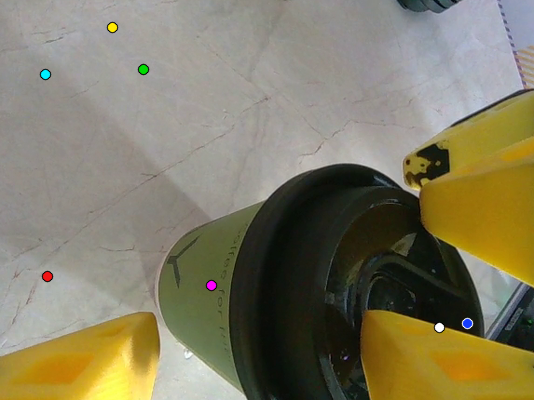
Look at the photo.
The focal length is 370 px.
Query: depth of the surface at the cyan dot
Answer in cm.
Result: about 16.5 cm
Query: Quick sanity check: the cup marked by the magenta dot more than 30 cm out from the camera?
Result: no
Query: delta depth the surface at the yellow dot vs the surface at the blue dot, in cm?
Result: about 6.9 cm
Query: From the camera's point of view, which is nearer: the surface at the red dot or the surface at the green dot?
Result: the surface at the red dot
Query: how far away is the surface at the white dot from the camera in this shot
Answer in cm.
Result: about 8.1 cm
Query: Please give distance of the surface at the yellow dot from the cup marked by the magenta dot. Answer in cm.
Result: about 15.1 cm
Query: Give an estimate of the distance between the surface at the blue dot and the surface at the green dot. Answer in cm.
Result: about 18.8 cm
